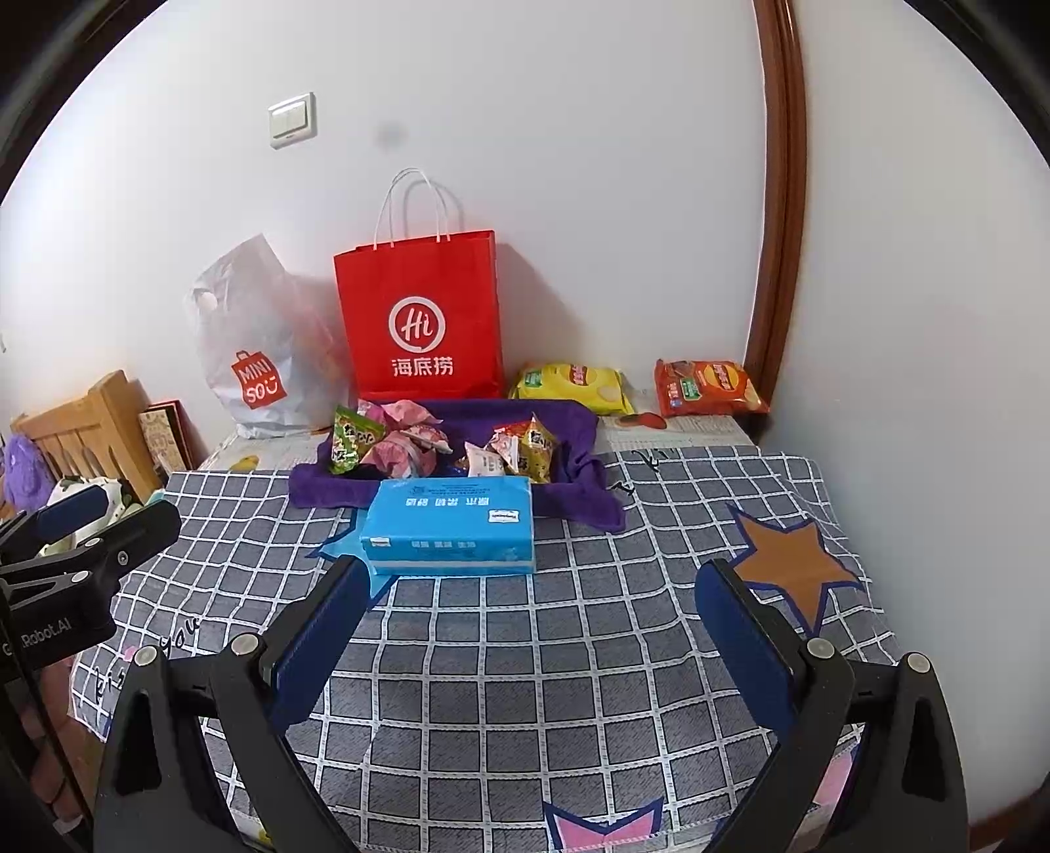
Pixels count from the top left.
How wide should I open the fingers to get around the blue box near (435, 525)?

9.3 centimetres

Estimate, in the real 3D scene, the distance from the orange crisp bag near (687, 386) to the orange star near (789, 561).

35.0 centimetres

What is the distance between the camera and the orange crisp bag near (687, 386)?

62.2 centimetres

